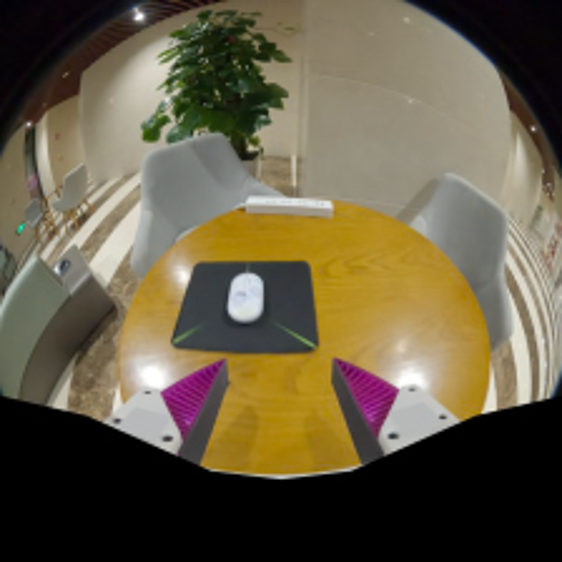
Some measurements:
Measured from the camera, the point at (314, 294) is 15.9 inches away.
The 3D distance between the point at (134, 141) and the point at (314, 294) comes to 186.9 inches.
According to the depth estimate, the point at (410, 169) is 33.9 inches from the camera.
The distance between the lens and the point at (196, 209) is 40.5 inches.
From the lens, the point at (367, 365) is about 12.3 inches away.
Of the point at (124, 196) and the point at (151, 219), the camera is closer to the point at (151, 219).
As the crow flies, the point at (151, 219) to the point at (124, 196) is 108.6 inches.
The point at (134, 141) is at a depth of 113.2 inches.
